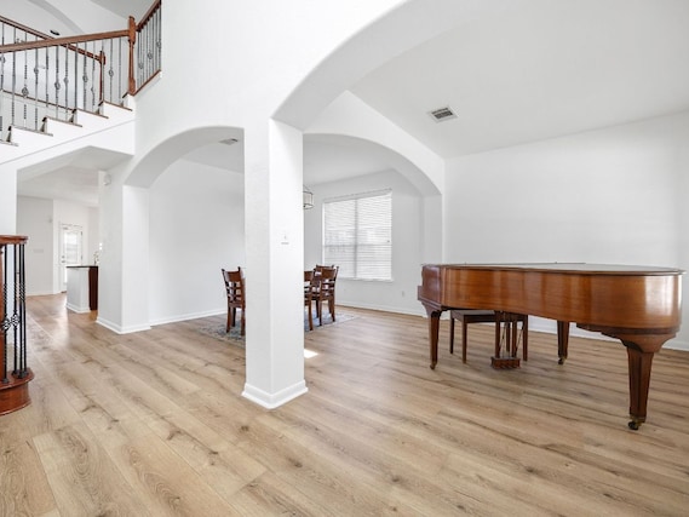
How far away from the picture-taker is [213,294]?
5.42 metres

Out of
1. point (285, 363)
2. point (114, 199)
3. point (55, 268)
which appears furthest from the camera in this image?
point (55, 268)

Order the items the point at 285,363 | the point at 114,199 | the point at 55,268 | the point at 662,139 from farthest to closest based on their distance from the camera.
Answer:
the point at 55,268
the point at 114,199
the point at 662,139
the point at 285,363

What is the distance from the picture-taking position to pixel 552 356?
318 centimetres

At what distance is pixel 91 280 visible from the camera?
5.67 m

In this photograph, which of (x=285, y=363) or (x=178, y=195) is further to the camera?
(x=178, y=195)

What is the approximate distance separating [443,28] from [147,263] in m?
4.37

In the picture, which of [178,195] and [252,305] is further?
[178,195]

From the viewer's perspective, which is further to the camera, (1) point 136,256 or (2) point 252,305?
(1) point 136,256

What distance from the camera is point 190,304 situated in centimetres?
506

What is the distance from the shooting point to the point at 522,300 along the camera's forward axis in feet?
6.63

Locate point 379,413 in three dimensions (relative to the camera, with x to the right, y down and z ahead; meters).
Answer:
(0.24, 1.04, 2.05)

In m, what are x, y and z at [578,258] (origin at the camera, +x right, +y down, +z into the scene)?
(3.03, 0.00, 3.95)

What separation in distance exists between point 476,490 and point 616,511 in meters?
0.54

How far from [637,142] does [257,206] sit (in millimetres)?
4435

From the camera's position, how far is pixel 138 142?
379cm

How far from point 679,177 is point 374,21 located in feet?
13.3

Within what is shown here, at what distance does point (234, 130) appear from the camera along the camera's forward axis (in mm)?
2568

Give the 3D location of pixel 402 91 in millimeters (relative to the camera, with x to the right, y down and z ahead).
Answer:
(579, -1668, 3039)

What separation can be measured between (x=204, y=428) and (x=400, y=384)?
57.5 inches

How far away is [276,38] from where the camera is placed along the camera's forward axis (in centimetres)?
213

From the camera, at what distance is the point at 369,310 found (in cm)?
590

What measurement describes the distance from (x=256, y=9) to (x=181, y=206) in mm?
3462
